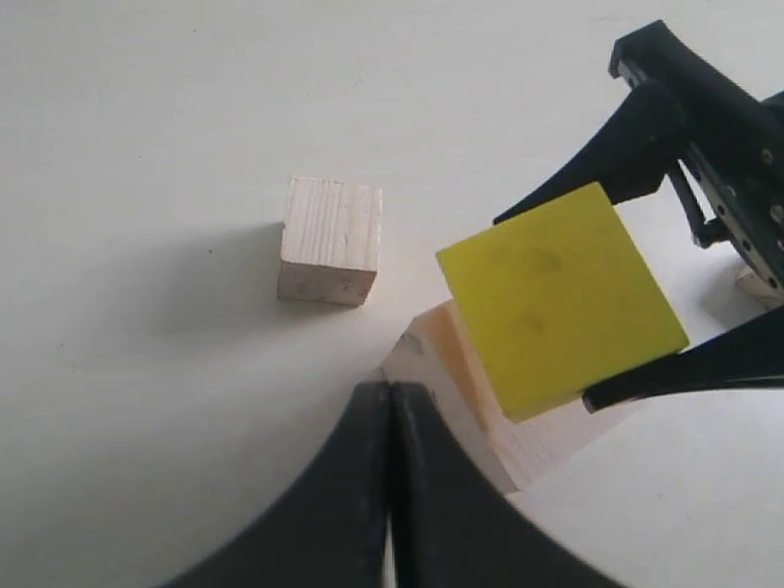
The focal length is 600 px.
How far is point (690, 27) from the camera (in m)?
0.505
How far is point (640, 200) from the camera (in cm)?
41.5
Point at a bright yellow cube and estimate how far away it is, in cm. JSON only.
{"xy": [565, 309], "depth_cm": 18.2}
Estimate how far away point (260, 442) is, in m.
0.299
